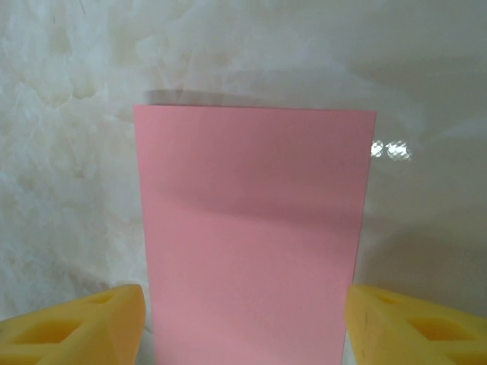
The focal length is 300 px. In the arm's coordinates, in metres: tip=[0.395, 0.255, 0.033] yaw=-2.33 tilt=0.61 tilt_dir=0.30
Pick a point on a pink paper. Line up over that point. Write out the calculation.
Pink paper: pixel (254, 192)
Going straight down, the gripper lands at: (277, 270)
Offset right in the picture ≈ -0.010 m
Offset up in the picture ≈ 0.029 m
Picture right, in the arm's axes = (cos(yaw), sin(yaw)) = (cos(-2.33), sin(-2.33)) = (-0.688, -0.725)
Picture up, in the arm's axes = (-sin(yaw), cos(yaw)) = (0.725, -0.688)
Move = offset right * picture right + offset up * picture up = -0.010 * (-0.688, -0.725) + 0.029 * (0.725, -0.688) = (0.028, -0.013) m
Target = tip + move = (0.395, 0.255) + (0.028, -0.013) = (0.423, 0.242) m
Distance to move = sqrt(0.028^2 + (-0.013)^2) = 0.031 m
Lined up before the move (within 0.02 m)? 0.031 >= 0.02, so no
